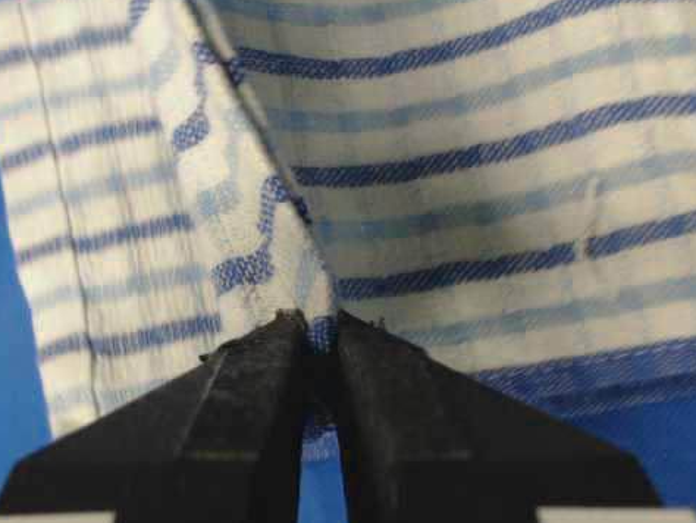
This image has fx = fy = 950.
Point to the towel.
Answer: (505, 153)
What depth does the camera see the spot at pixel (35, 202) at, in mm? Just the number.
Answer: 238
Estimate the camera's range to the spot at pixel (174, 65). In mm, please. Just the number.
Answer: 190
